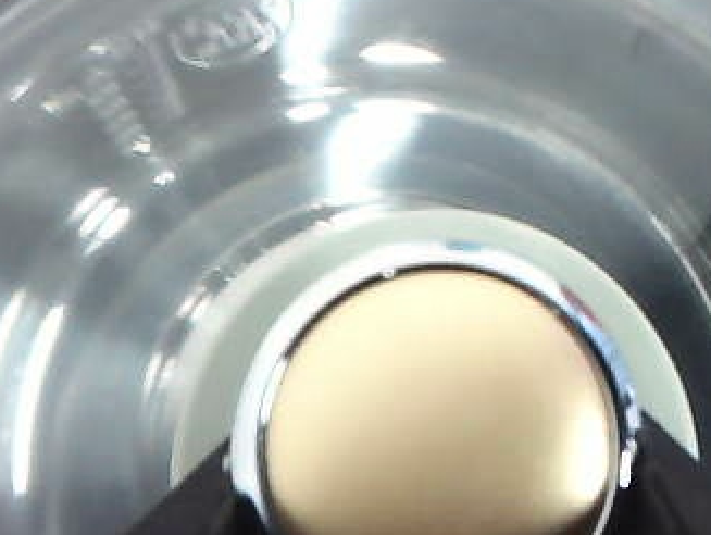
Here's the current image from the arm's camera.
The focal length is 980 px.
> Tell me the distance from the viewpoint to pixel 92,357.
approx. 20.8 cm
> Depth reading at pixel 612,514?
approx. 10.4 cm
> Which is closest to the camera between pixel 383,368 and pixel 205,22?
pixel 383,368
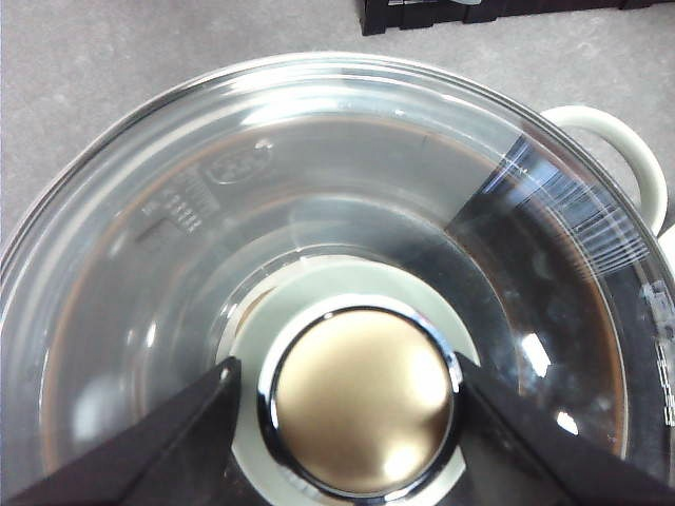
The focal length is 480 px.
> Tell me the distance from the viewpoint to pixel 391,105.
approx. 18.4 cm
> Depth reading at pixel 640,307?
approx. 17.5 cm
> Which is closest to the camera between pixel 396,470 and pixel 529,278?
pixel 396,470
